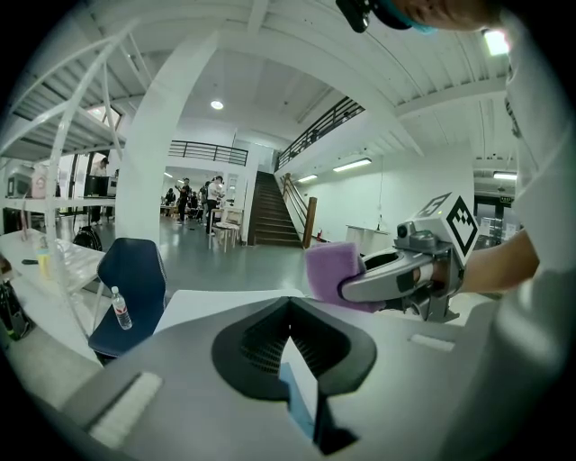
(1) What distance is point 301,265 from the camera at?
Solution: 2.21 meters.
(2) How far off is point 401,215 from whoever took this picture?
Solution: 2.28 meters.
(3) How far into the scene is point 335,284, counting from the camera?
Solution: 0.13 meters.
(4) Please tell me the depth of point 364,239 as seen from the camera.
Solution: 2.95 meters.
